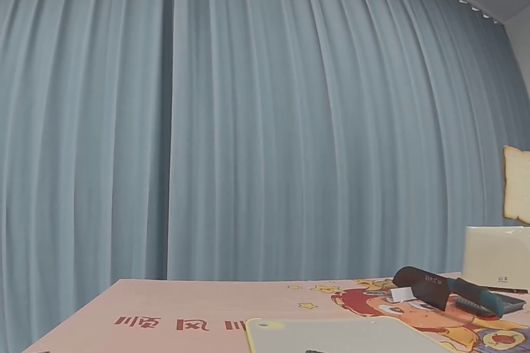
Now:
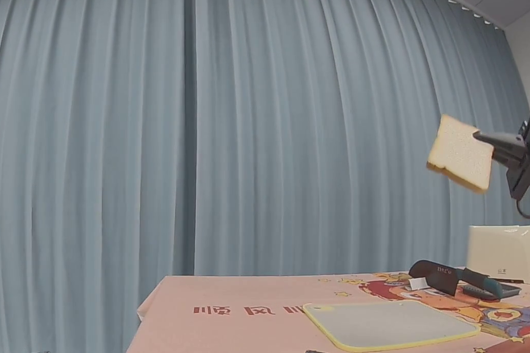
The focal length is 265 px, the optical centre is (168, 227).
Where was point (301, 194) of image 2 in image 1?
[284, 192]
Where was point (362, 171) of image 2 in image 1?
[350, 168]
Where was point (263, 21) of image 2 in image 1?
[245, 12]
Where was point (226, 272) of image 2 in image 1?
[202, 275]
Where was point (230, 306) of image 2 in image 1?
[162, 317]
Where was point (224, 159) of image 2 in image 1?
[201, 155]
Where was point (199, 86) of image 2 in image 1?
[175, 80]
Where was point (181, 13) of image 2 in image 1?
[160, 5]
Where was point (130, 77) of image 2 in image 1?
[105, 72]
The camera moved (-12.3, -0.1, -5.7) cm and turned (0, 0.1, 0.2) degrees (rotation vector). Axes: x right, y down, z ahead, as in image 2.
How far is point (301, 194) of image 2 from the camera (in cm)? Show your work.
Match in image 1: (284, 192)
Lens distortion: too large to triangulate
Depth ≈ 120.0 cm
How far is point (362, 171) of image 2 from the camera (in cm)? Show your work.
Match in image 1: (350, 168)
Lens distortion: too large to triangulate
Depth ≈ 117.3 cm
